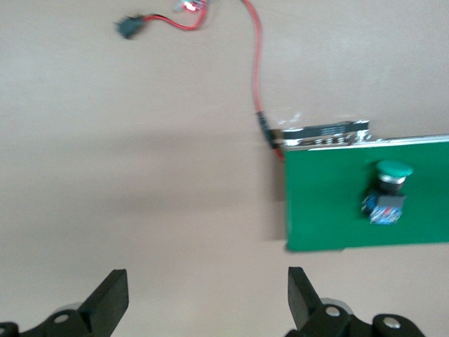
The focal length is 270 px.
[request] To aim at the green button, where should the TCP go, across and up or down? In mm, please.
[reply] right: 223 / up: 50
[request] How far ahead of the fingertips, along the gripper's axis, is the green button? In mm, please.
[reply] 185
